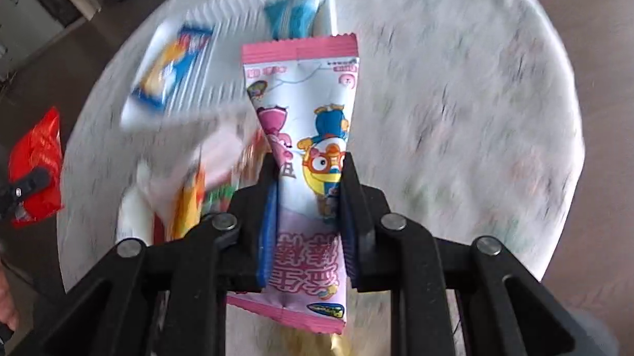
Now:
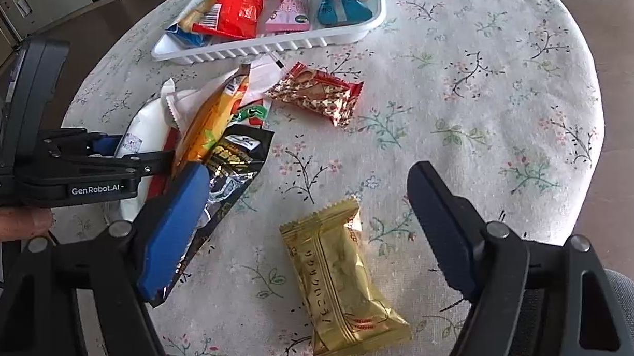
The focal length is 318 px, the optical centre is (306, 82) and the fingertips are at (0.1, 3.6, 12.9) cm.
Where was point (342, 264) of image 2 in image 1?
[321, 347]
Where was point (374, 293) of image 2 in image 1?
out of view
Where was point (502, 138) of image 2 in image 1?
[470, 196]
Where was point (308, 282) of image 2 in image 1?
[297, 355]
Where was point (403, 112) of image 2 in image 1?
[367, 176]
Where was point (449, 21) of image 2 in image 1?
[410, 50]
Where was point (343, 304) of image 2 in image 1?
out of view
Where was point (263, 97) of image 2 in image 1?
[231, 171]
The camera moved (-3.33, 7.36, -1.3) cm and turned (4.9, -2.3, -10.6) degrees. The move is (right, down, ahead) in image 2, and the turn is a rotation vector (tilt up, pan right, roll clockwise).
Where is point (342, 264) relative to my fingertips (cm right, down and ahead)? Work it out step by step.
In image 1: (321, 347)
Lens distortion: too large to triangulate
Estimated depth ≈ 14.1 cm
Right of the camera ≈ 1.8 cm
Down from the camera ≈ 9.2 cm
From the fingertips = (right, down, depth) - fingertips = (1.8, 9.2, 14.1) - (0.1, 3.6, 12.9) = (1.7, 5.6, 1.2) cm
Between the fingers? no
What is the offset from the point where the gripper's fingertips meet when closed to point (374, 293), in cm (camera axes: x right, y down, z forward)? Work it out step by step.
In image 1: out of view, so can't triangulate
Estimated depth ≈ 12.7 cm
Right of the camera ≈ 3.3 cm
Down from the camera ≈ 10.3 cm
From the fingertips = (right, down, depth) - fingertips = (3.3, 10.3, 12.7) - (0.1, 3.6, 12.9) = (3.2, 6.7, -0.2) cm
Between the fingers? no
